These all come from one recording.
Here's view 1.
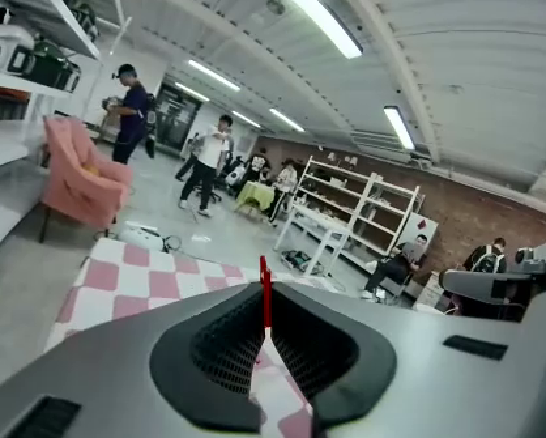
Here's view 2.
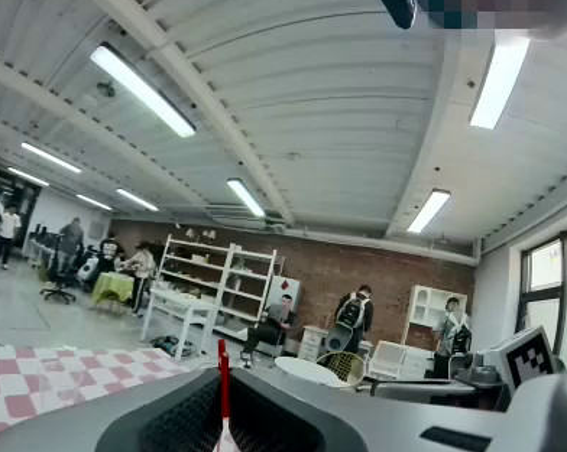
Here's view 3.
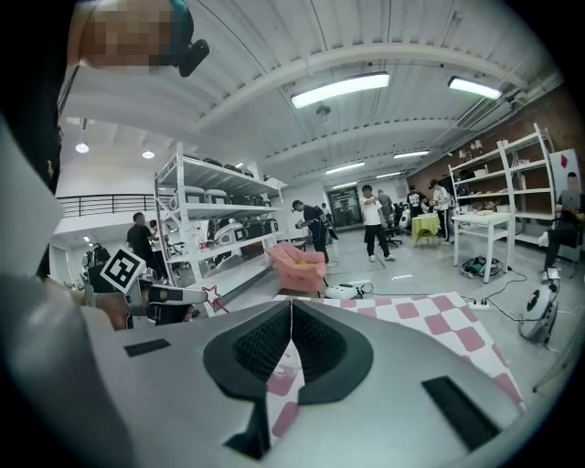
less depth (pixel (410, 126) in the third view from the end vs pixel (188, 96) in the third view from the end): pixel (410, 126) in the third view from the end
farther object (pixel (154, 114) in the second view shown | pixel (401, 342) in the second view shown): pixel (401, 342) in the second view shown
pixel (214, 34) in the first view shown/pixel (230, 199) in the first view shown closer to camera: pixel (214, 34) in the first view shown
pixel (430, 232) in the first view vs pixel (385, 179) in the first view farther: pixel (385, 179) in the first view
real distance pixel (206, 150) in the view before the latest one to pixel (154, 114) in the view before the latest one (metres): 0.89
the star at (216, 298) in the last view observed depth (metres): 0.25
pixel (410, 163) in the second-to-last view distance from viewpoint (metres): 2.46
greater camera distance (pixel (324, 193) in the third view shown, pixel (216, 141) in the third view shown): pixel (324, 193) in the third view shown
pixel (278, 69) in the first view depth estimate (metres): 2.76
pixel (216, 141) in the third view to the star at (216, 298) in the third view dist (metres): 2.96
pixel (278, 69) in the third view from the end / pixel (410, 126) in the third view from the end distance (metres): 2.53
